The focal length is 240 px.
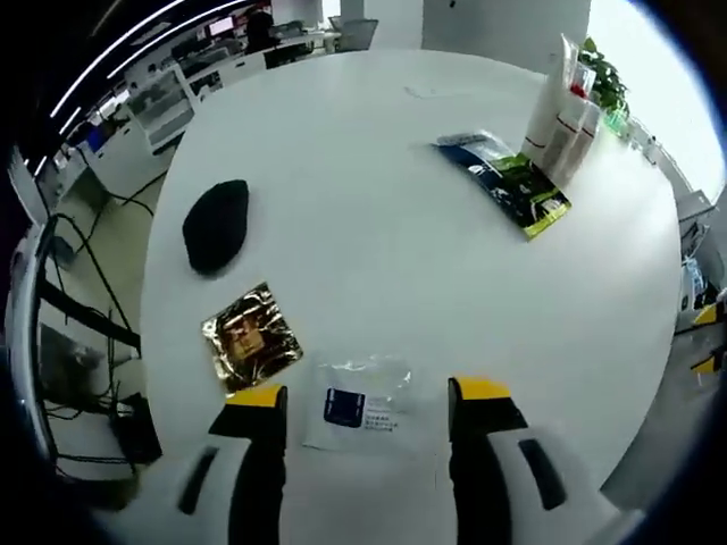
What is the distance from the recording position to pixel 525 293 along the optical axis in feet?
0.50

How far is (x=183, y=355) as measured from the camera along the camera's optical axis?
5.45 inches

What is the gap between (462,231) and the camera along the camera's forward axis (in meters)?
0.18

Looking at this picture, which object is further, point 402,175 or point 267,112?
point 267,112

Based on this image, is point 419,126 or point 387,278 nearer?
point 387,278

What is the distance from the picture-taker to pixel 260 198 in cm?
20.9

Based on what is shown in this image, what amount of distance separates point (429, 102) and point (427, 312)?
0.35 meters

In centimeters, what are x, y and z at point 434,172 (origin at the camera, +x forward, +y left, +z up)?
(21.6, -6.6, 9.9)

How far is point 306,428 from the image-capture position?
0.12 meters

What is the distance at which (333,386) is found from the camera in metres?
0.13

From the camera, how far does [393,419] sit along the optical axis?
12.1 cm

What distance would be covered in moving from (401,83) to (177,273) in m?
0.49

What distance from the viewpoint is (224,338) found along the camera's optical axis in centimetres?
14.5

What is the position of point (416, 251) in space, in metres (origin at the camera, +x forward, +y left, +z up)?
(0.173, -0.036, 0.016)

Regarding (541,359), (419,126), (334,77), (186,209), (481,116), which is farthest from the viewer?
(334,77)

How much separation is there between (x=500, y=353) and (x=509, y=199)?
144mm

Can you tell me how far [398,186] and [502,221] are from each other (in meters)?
0.10

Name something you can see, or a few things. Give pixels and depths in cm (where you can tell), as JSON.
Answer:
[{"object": "green packet", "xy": [502, 183], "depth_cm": 20.2}, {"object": "gold sachet", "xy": [251, 337], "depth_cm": 14.6}, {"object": "clear sachet", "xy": [357, 400]}, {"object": "white worktop", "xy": [376, 261], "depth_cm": 17.0}]
